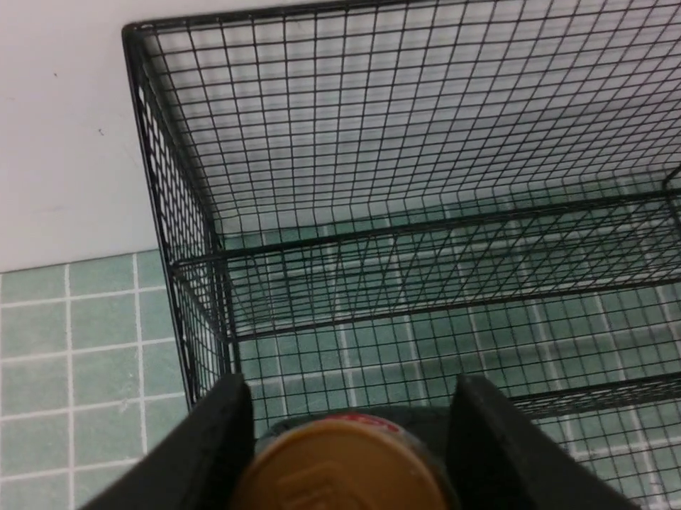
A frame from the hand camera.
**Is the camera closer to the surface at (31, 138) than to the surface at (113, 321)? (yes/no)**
Yes.

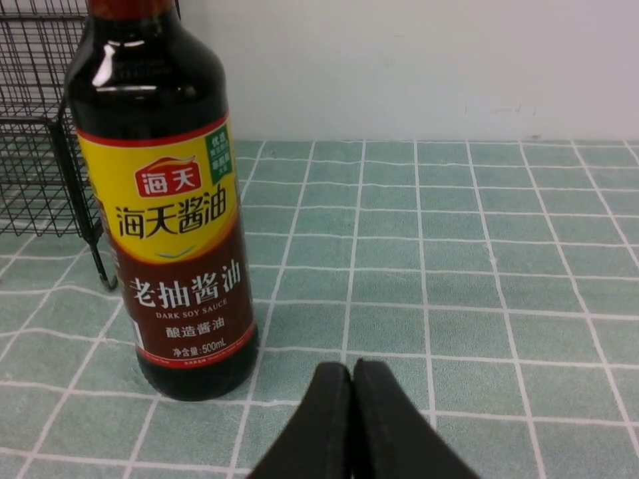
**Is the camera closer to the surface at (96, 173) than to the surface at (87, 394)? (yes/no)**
Yes.

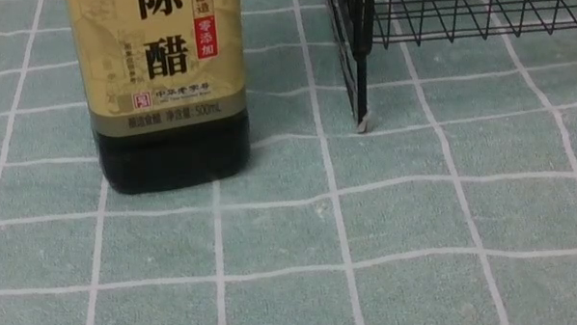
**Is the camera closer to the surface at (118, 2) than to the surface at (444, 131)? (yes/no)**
Yes.

